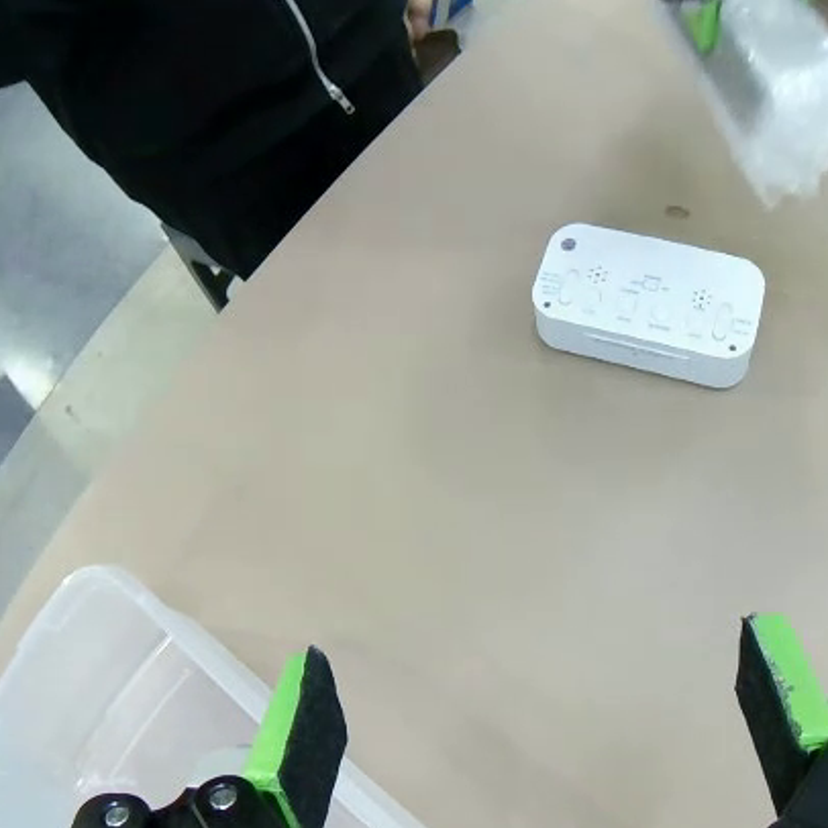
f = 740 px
For the bare clock, the width is 8.2 centimeters.
Physically, the bare clock is about 13.6 centimeters in length.
The scene depth at the bare clock is 42.4 centimeters.
